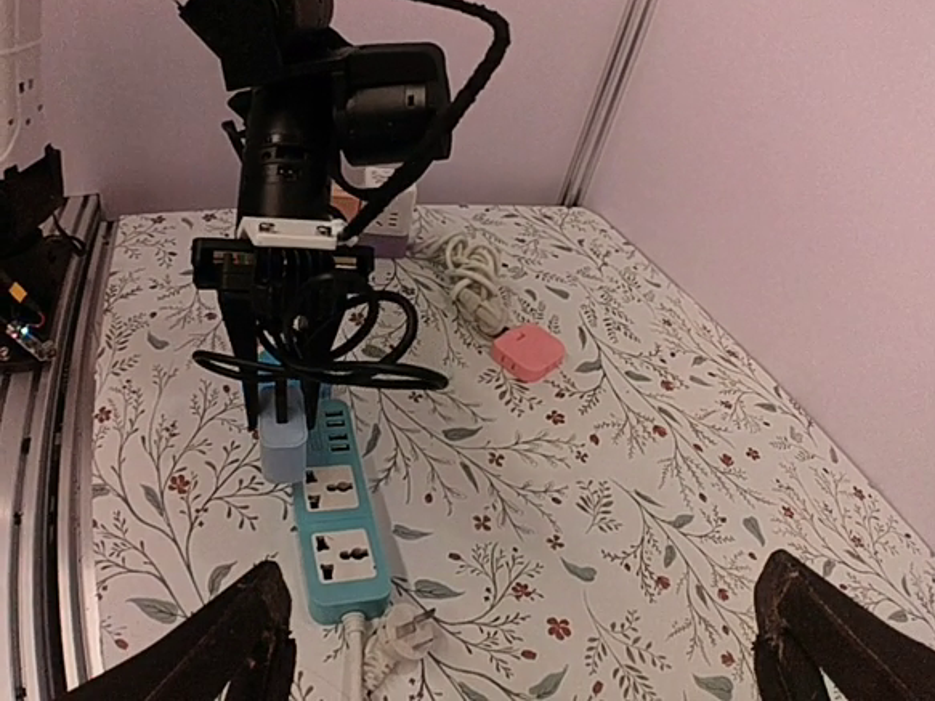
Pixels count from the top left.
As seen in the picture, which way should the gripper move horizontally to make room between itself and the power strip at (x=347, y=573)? right
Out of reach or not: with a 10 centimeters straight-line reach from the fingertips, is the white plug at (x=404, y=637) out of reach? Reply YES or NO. YES.
